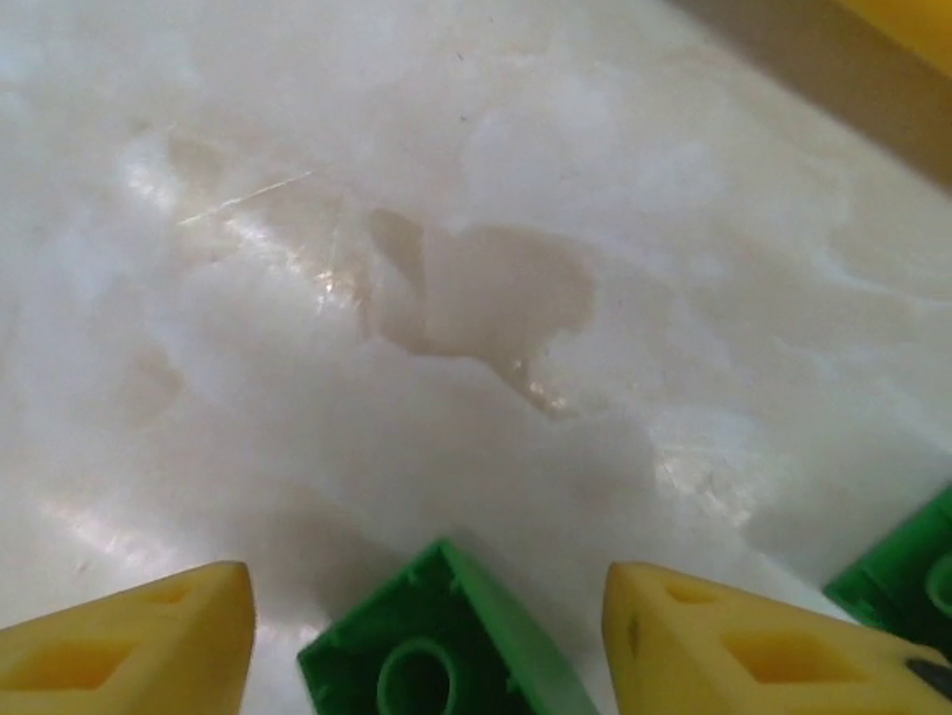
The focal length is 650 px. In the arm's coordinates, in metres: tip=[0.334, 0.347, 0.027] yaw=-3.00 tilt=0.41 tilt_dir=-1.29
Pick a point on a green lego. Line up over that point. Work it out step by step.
Green lego: pixel (434, 651)
Where the gripper would land: (432, 571)
Error right in the image: about 0.001 m
Error up in the image: about -0.009 m
Image right, in the arm's axes = (cos(yaw), sin(yaw)) = (cos(-3.00), sin(-3.00)) = (-0.990, -0.141)
Image up, in the arm's axes = (-sin(yaw), cos(yaw)) = (0.141, -0.990)
Move = error right * image right + error up * image up = 0.001 * (-0.990, -0.141) + (-0.009) * (0.141, -0.990) = (-0.002, 0.009) m
Target = tip + move = (0.334, 0.347) + (-0.002, 0.009) = (0.332, 0.356) m
Distance to move = sqrt((-0.002)^2 + 0.009^2) = 0.009 m
Lined up before the move (within 0.02 m)? 0.009 < 0.02, so yes
